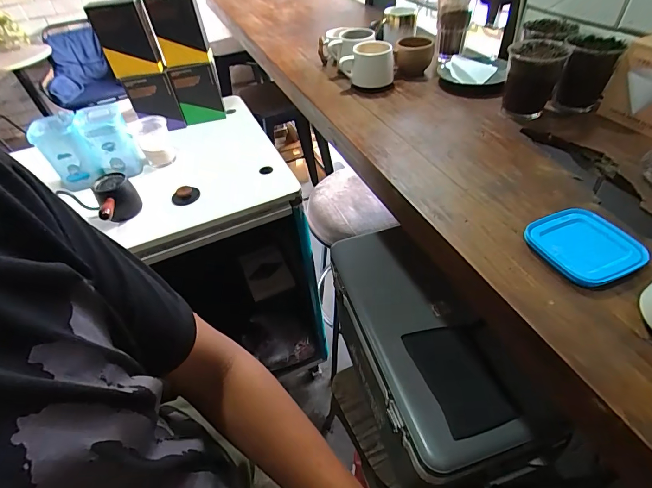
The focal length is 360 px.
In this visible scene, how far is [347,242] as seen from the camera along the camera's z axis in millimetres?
839

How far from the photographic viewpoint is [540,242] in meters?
0.420

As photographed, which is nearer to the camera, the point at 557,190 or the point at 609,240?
the point at 609,240

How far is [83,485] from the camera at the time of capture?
17.4cm

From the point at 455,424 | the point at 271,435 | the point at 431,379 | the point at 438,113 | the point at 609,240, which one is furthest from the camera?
the point at 438,113

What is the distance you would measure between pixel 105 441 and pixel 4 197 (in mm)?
132

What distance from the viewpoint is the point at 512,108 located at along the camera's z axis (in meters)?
0.639

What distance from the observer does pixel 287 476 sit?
0.347m

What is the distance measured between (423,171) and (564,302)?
26.5 centimetres

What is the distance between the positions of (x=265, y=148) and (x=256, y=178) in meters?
0.084

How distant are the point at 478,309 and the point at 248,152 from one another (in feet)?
2.384

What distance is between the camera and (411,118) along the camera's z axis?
67.5 cm

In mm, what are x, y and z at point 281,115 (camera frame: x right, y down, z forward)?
(-189, -543, 1531)

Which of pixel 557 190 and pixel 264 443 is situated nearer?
pixel 264 443

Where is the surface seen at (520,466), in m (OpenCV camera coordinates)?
(0.311, 0.356, 0.579)

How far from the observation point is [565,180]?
50.5cm

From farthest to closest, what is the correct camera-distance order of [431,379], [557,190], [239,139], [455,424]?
[239,139] > [431,379] > [455,424] > [557,190]

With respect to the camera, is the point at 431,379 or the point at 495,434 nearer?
the point at 495,434

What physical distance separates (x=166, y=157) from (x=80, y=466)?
86.3cm

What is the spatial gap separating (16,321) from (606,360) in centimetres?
42.5

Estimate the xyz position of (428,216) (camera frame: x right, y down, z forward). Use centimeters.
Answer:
(13.6, -3.6, 48.1)

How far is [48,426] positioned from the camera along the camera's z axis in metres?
0.159

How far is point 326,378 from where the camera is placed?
1.492 meters
